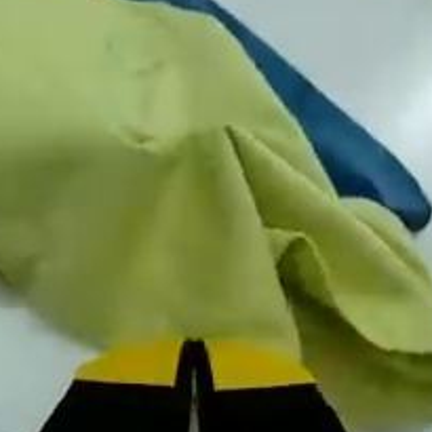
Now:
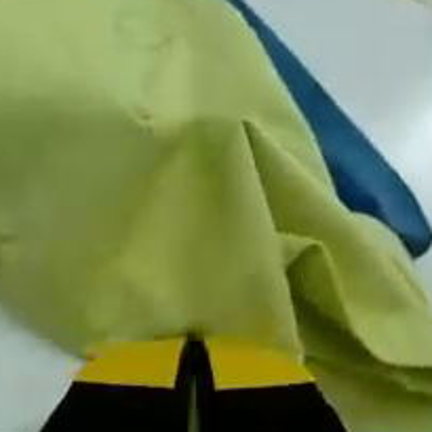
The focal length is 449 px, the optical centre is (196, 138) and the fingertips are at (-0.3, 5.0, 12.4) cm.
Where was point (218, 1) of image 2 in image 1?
[200, 16]
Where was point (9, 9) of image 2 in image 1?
[12, 55]
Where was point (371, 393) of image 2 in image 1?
[376, 377]
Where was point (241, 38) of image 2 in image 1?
[225, 48]
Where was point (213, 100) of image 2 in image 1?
[204, 112]
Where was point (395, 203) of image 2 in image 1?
[390, 183]
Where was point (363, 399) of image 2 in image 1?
[368, 383]
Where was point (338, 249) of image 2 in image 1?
[327, 241]
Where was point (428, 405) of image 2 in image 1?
out of view
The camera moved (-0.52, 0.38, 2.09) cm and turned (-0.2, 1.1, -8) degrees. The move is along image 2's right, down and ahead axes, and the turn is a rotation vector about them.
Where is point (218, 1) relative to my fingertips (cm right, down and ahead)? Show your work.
Match in image 1: (200, 16)
Lens distortion: too large to triangulate
Estimated depth ~ 26.3 cm
Right of the camera ~ 1.3 cm
Down from the camera ~ -8.3 cm
From the fingertips = (right, down, depth) - fingertips = (1.3, -8.3, 26.3) - (-0.3, 5.0, 12.4) = (1.6, -13.3, 13.9) cm
Would closing now pinch that exact spot? no
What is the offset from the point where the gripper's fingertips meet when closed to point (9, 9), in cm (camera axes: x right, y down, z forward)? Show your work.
Match in image 1: (12, 55)
Lens distortion: too large to triangulate
Estimated depth ~ 18.2 cm
Right of the camera ~ -8.4 cm
Down from the camera ~ -5.7 cm
From the fingertips = (right, down, depth) - fingertips = (-8.4, -5.7, 18.2) - (-0.3, 5.0, 12.4) = (-8.1, -10.7, 5.8) cm
Would closing now pinch that exact spot? no
